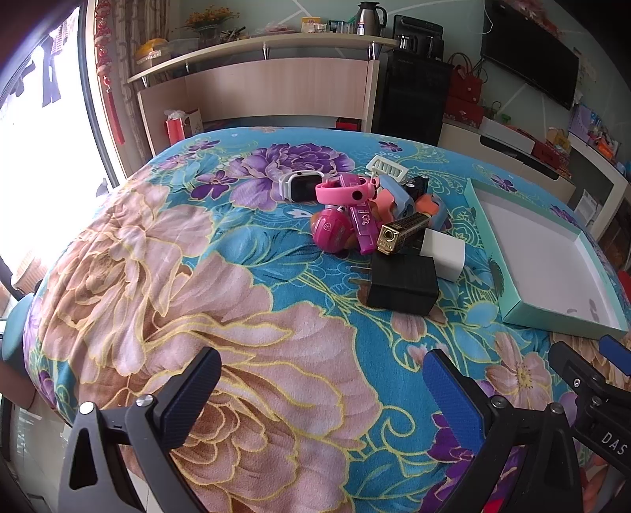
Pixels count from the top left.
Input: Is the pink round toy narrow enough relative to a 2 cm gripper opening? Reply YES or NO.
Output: NO
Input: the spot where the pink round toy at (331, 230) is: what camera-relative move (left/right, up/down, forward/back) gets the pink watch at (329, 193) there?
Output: 0.1 cm to the right, 3.6 cm down, 1.0 cm back
